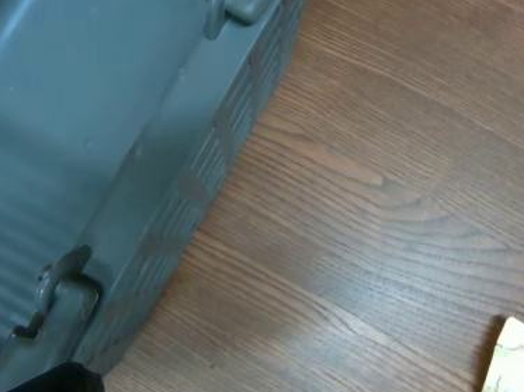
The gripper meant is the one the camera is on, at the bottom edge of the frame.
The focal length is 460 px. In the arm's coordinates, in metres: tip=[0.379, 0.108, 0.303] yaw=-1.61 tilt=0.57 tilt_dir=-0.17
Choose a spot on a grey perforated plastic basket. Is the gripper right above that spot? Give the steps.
Grey perforated plastic basket: at (68, 89)
Going straight down, the gripper lands at: (285, 304)
Error right in the picture: about -0.194 m
Error up in the picture: about 0.188 m
Picture right, in the arm's axes = (cos(yaw), sin(yaw)) = (cos(-1.61), sin(-1.61)) = (-0.039, -0.999)
Picture up, in the arm's axes = (-sin(yaw), cos(yaw)) = (0.999, -0.039)
Move = error right * picture right + error up * picture up = -0.194 * (-0.039, -0.999) + 0.188 * (0.999, -0.039) = (0.195, 0.186) m
Target = tip + move = (0.379, 0.108) + (0.195, 0.186) = (0.574, 0.294) m
Length of the move = sqrt(0.195^2 + 0.186^2) = 0.269 m
Lined up (within 0.02 m)? 0.269 >= 0.02, so no
